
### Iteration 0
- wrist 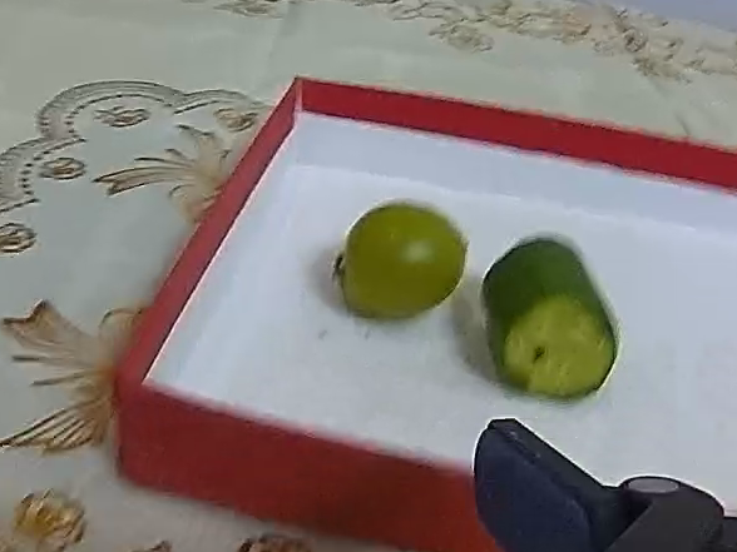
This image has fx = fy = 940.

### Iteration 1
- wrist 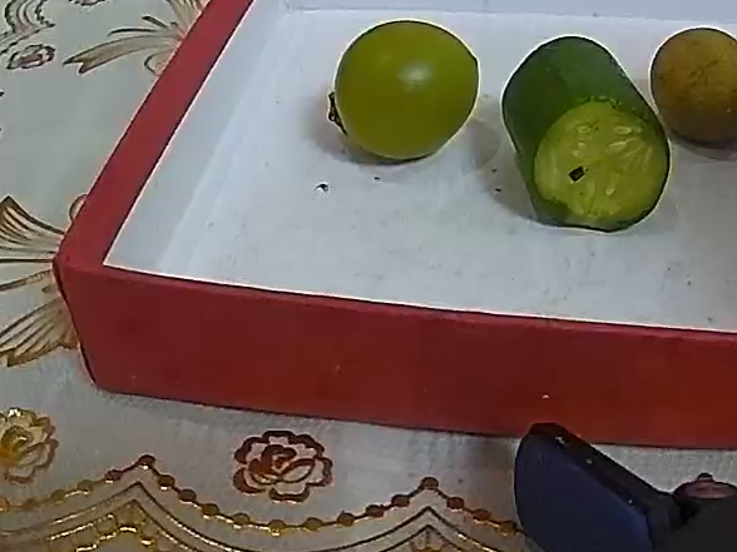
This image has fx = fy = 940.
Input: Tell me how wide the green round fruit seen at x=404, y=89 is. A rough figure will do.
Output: I'd say 0.04 m.
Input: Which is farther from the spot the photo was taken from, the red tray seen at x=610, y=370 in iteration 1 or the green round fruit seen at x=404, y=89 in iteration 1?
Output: That's the green round fruit.
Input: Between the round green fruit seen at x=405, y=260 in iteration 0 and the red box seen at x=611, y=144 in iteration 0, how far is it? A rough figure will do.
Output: I'd say 0.12 m.
